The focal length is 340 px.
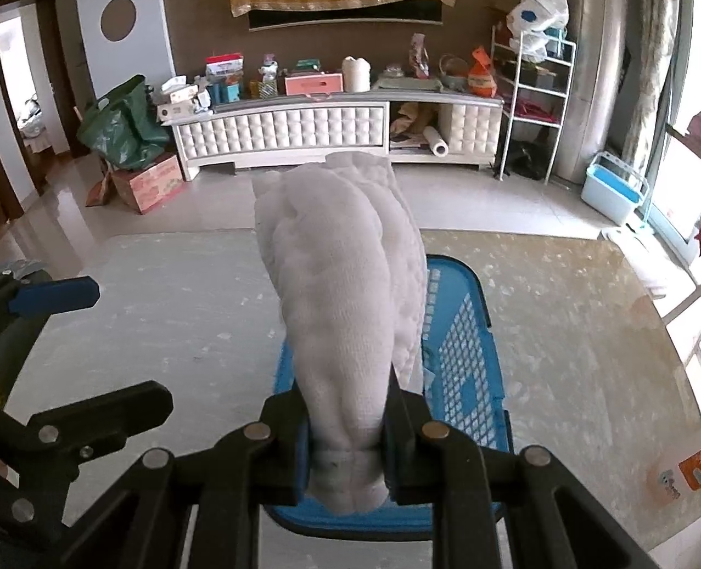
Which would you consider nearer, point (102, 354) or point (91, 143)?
point (102, 354)

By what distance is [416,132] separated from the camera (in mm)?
1630

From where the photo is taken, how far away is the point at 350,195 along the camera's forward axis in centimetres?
11.6

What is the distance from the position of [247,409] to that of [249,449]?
0.956 ft

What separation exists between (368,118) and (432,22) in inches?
25.45

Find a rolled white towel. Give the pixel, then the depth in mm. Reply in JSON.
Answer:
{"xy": [342, 285], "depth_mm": 97}

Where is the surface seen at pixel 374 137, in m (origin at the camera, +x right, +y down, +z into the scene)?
(0.114, -0.701, 1.497)

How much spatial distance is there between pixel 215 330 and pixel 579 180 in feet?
6.138

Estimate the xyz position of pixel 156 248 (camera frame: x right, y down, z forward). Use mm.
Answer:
(-351, -65, 535)

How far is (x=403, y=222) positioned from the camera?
0.123m

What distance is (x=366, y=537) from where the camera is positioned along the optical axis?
0.142 meters

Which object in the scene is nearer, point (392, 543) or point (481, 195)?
point (392, 543)

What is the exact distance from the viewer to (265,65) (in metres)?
1.266

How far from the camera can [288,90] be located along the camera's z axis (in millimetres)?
1313

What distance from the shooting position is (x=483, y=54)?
1185 mm

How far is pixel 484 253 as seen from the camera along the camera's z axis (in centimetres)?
49.4

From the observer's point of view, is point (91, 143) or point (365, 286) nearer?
point (365, 286)
